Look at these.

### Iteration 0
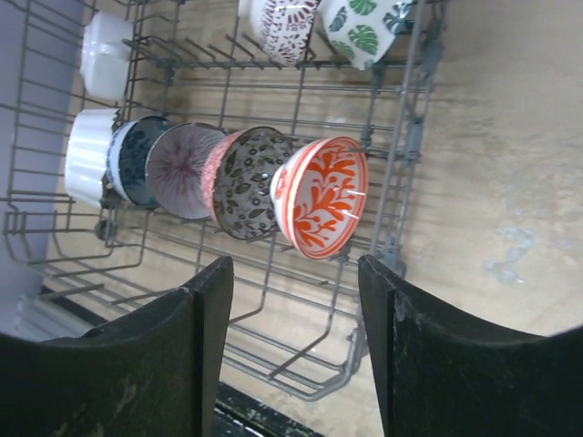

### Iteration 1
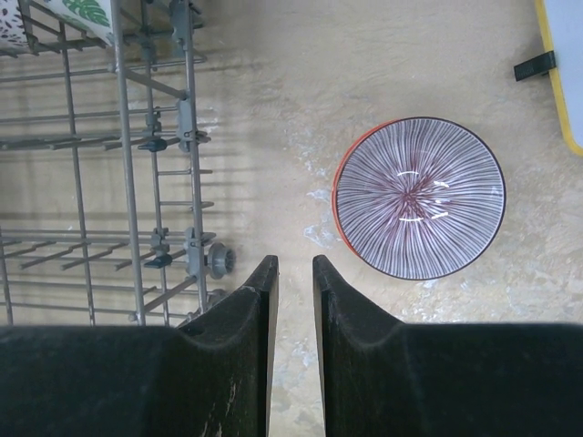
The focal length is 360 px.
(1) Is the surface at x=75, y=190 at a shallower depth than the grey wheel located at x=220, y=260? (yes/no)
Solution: No
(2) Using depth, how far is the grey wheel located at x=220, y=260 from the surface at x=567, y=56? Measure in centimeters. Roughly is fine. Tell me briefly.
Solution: roughly 33 centimeters
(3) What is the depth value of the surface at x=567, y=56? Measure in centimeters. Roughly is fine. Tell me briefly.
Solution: 26 centimeters from the camera.
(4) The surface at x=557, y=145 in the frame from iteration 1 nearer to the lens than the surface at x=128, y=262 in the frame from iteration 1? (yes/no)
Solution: Yes
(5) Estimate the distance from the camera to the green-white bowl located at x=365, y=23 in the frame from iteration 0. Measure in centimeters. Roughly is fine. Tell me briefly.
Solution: Estimated at 28 centimeters.
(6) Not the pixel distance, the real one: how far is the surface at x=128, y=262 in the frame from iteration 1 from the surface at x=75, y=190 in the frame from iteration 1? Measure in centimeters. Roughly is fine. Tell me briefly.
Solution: Best guess: 10 centimeters.
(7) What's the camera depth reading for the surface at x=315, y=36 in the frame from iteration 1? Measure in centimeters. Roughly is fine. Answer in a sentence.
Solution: The camera is 33 centimeters from the surface at x=315, y=36 in the frame from iteration 1.
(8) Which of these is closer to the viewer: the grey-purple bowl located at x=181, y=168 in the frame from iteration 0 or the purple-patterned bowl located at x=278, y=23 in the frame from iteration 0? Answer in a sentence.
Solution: The purple-patterned bowl is the nearer one.
